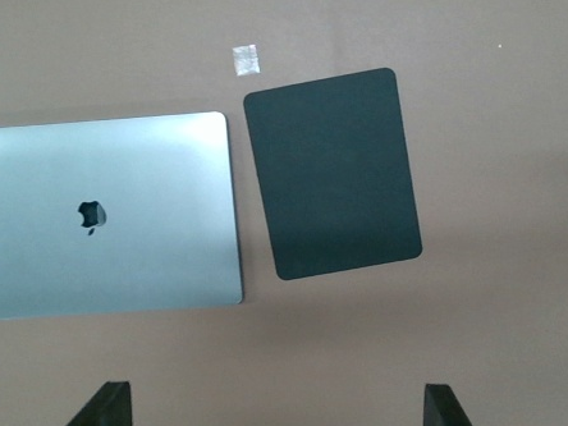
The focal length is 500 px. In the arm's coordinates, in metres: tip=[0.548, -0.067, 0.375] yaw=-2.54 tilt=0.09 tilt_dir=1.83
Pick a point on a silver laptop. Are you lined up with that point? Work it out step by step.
Silver laptop: at (88, 215)
Spot straight below the gripper: (310, 205)
Error right in the picture ≈ -0.239 m
Error up in the picture ≈ -0.004 m
Picture right, in the arm's axes = (cos(yaw), sin(yaw)) = (cos(-2.54), sin(-2.54)) = (-0.824, -0.566)
Picture up, in the arm's axes = (-sin(yaw), cos(yaw)) = (0.566, -0.824)
Move = error right · picture right + error up · picture up = -0.239 · (-0.824, -0.566) + (-0.004) · (0.566, -0.824) = (0.195, 0.139) m
Target = tip + move = (0.548, -0.067) + (0.195, 0.139) = (0.743, 0.072) m
Distance to move = √(0.195² + 0.139²) = 0.239 m
Lined up (within 0.02 m)? 0.239 ≥ 0.02, so no
